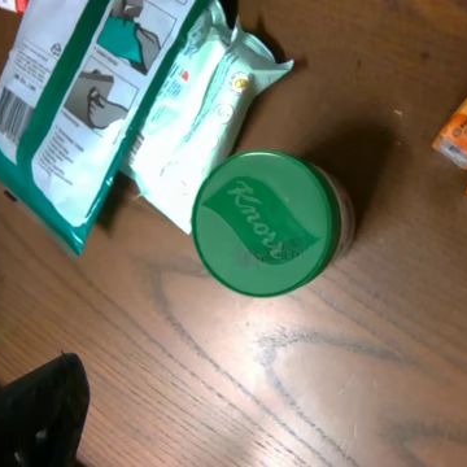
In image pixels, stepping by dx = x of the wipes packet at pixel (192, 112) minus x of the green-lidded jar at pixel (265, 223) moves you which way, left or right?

Left.

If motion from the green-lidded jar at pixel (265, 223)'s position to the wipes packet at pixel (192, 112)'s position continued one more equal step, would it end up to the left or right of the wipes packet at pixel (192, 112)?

Left.

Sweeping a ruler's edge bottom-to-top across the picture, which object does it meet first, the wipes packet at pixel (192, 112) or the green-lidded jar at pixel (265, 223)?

The green-lidded jar.

